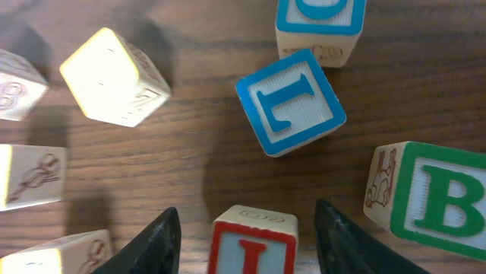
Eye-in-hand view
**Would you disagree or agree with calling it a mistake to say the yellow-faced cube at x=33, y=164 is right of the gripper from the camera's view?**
agree

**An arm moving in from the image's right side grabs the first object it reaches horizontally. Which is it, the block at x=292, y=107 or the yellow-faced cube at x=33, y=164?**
the block

